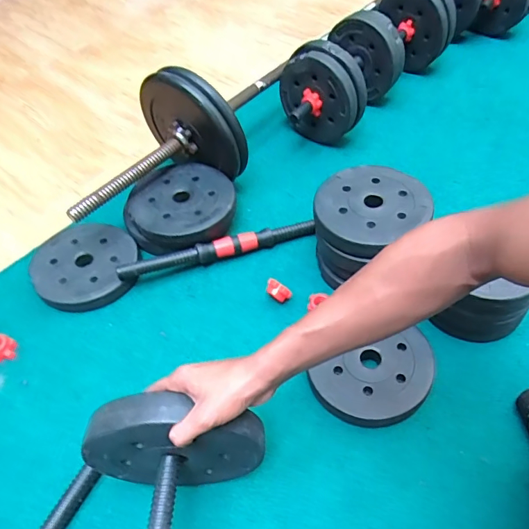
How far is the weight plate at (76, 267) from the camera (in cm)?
75.8
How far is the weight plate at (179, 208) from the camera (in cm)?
79.7
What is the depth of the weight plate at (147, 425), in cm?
49.3
